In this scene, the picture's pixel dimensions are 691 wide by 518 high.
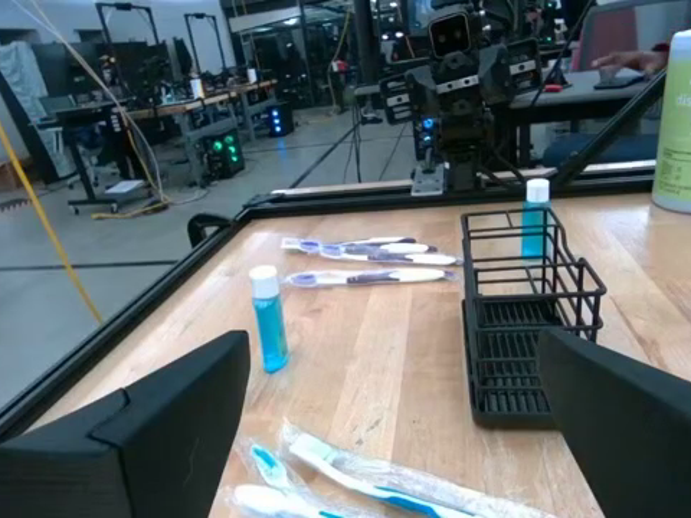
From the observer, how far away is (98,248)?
3.438 meters

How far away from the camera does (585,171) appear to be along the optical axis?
0.731 meters

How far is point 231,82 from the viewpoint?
497.3 centimetres

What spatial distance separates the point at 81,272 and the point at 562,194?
122.10 inches

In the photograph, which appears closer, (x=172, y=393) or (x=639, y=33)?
(x=172, y=393)

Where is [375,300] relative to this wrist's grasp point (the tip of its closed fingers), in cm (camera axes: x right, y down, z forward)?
(2.1, 2.4, 39.1)

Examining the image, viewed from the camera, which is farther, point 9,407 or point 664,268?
point 664,268

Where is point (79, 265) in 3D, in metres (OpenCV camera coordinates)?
(-1.794, 0.044, 3.135)

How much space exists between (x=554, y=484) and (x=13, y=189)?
6.812m

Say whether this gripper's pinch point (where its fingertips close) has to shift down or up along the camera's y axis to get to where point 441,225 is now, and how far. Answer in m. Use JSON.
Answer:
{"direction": "up", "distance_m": 0.069}

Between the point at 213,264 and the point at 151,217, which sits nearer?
the point at 213,264

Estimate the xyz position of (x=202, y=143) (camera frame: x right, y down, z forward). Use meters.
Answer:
(-1.417, -1.146, 4.617)

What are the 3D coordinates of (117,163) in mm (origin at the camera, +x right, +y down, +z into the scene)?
(-2253, -945, 4598)

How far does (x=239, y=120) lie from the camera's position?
539.7 cm

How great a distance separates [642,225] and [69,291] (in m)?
2.997

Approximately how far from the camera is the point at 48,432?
0.061 metres

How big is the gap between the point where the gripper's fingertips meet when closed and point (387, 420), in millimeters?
248

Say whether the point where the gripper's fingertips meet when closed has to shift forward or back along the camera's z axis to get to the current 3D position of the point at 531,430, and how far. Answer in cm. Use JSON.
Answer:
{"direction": "forward", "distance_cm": 20.0}

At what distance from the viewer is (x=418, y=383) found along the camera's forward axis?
1.213 ft

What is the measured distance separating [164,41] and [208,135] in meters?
1.137

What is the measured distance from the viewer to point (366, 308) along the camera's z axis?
19.16 inches

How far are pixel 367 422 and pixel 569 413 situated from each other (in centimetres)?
26.3

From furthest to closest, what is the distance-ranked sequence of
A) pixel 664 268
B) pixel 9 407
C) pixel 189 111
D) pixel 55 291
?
pixel 189 111 > pixel 55 291 > pixel 664 268 > pixel 9 407

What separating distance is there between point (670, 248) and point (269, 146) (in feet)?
16.984

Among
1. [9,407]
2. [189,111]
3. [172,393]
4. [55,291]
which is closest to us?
[172,393]

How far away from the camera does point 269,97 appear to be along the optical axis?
17.594 ft

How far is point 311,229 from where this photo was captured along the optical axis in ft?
2.390
